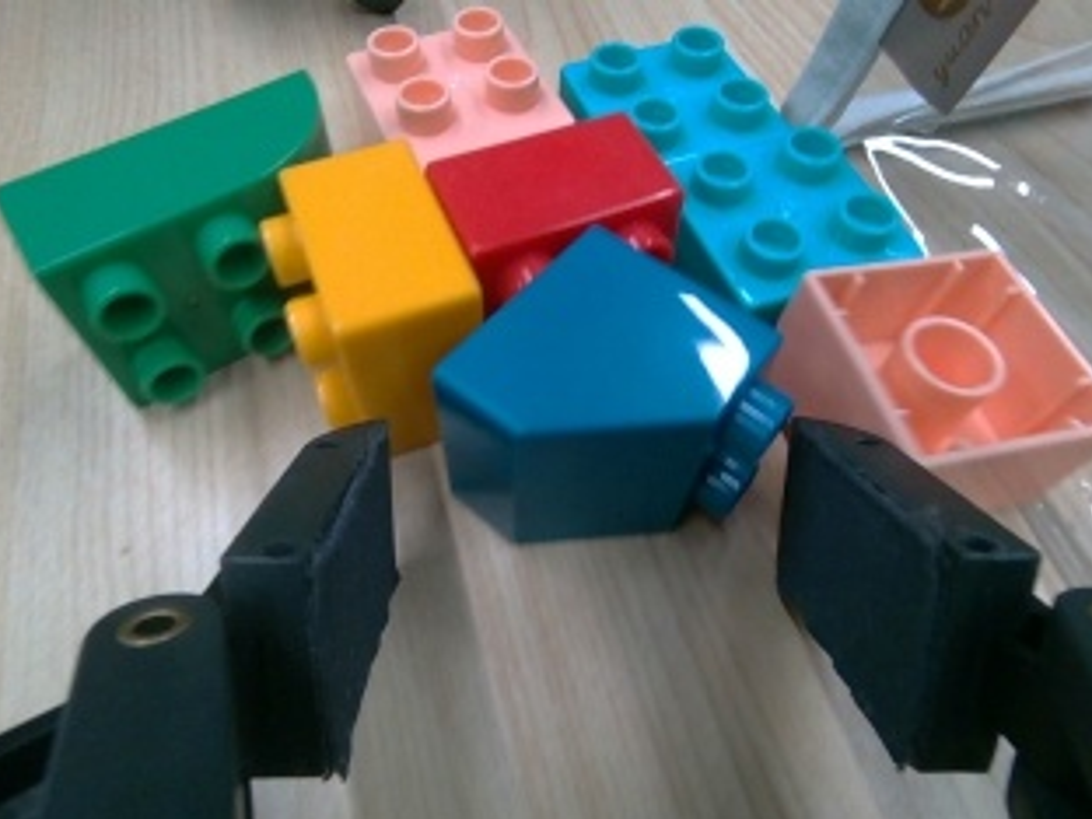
The real width of the dark blue sloped brick at (x=593, y=383) is roughly 0.04 m.
Measured from the camera, the farther of the green brick at (x=159, y=218) and the pink four-stud brick at (x=460, y=71) is the pink four-stud brick.
The actual distance between the upturned pink brick at (x=957, y=369) and the red brick at (x=554, y=187) is close to 0.06 m.
From the camera's viewpoint, the farther of the small tag and the yellow brick at (x=369, y=271) is the small tag.
Of the upturned pink brick at (x=957, y=369) and the teal eight-stud brick at (x=736, y=166), the one farther from the camera is the teal eight-stud brick.
